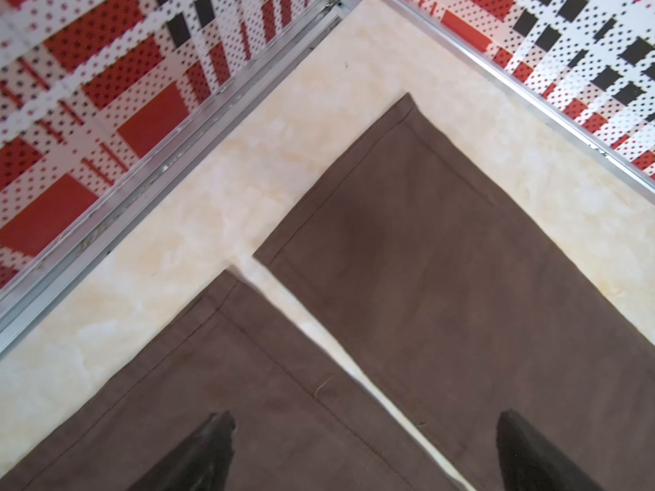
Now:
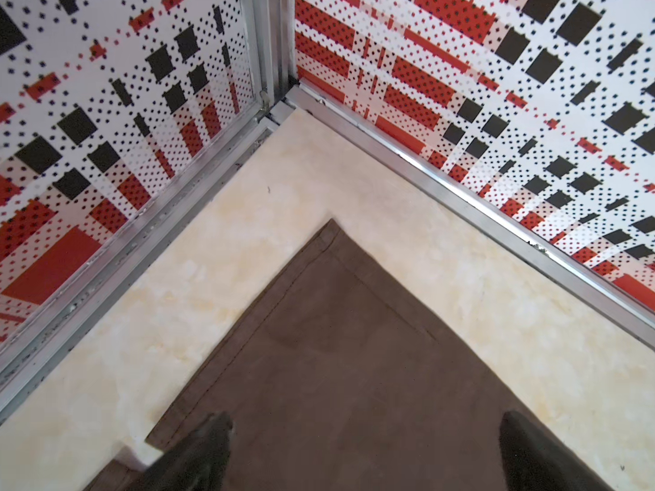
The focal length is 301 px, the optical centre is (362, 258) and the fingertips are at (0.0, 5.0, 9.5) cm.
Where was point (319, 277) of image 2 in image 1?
[396, 144]
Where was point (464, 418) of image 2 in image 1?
[531, 281]
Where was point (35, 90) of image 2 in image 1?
out of view
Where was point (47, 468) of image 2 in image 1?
[168, 272]
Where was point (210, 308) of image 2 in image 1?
[299, 161]
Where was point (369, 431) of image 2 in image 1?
[445, 279]
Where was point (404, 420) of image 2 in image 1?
[476, 275]
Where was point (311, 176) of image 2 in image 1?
[386, 56]
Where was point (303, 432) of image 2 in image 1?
[387, 271]
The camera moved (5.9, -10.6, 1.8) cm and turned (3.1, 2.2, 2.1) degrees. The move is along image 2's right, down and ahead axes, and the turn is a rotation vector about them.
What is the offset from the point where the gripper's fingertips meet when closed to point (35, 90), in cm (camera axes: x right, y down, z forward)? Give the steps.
Same point in image 1: out of view, so can't triangulate
Depth ≈ 18.7 cm
Right of the camera ≈ -20.4 cm
Down from the camera ≈ -9.8 cm
Offset = (right, down, depth) - fingertips = (-20.4, -9.8, 18.7) - (0.0, 5.0, 9.5) = (-20.4, -14.8, 9.2) cm
Between the fingers? no
